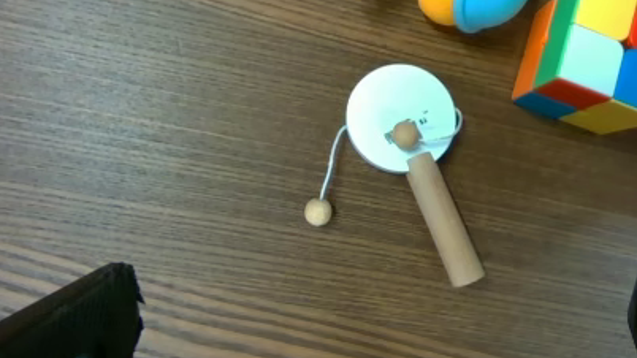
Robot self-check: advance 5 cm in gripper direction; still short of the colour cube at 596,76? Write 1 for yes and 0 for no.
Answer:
1
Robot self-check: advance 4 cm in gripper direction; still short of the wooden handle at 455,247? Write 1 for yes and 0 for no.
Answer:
1
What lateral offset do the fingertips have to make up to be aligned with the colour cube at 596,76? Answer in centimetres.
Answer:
Approximately 8.5 cm right.
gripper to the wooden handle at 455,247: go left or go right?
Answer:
Right, as far as I can tell.
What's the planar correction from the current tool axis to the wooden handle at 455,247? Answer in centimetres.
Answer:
It's 2.9 cm right and 7.8 cm down.
